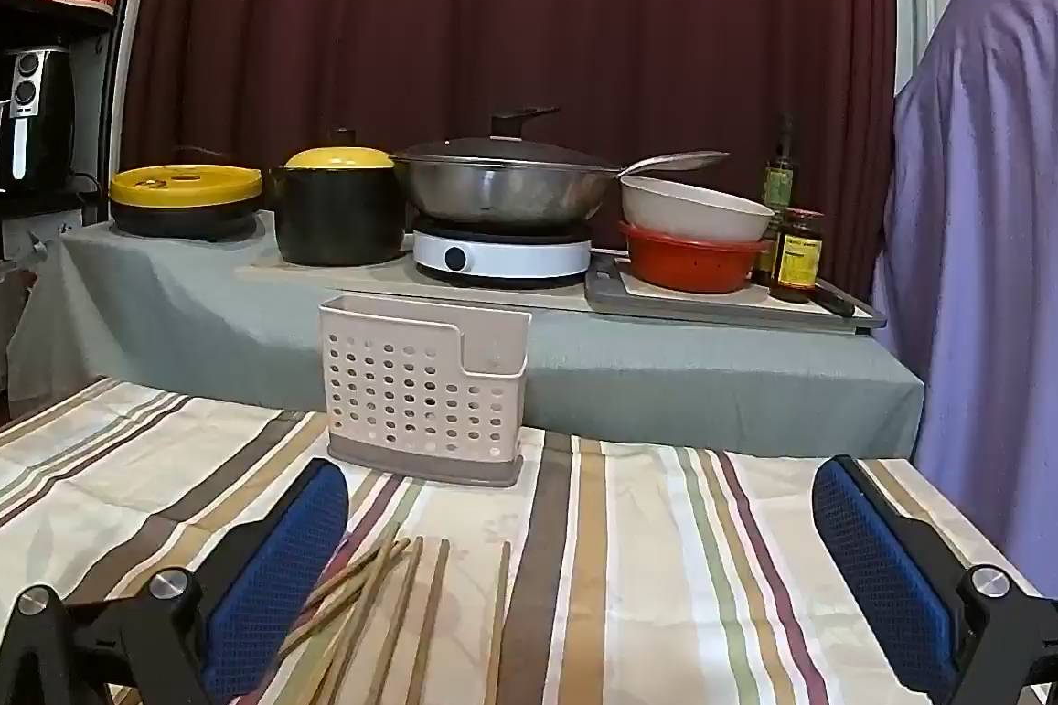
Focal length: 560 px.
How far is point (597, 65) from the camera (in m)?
1.047
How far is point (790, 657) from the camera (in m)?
0.286
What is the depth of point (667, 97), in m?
1.069
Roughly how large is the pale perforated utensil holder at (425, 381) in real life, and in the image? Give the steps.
True span ≈ 16.0 cm
Edges: (413, 475), (427, 301)
Span in pixels = √((427 - 413)² + (475 - 301)²) = 175 px
